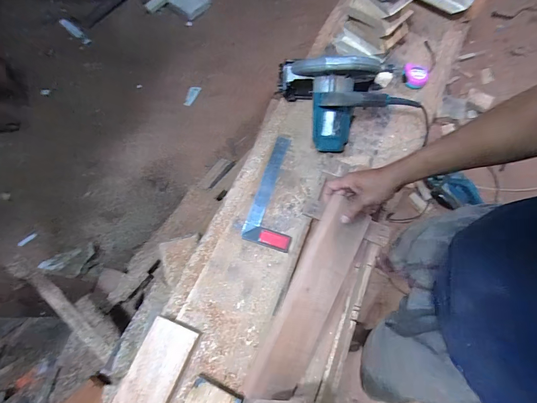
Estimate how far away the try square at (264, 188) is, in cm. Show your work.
Edge pixels: (289, 138), (254, 242)
Real span ~ 28.7 cm
Span in the image = sqrt((289 - 254)**2 + (242 - 138)**2) = 110 px
Focal length ~ 300 px
Depth = focal length * real span / span in the image = 300 * 28.7 / 110 = 78.3 cm
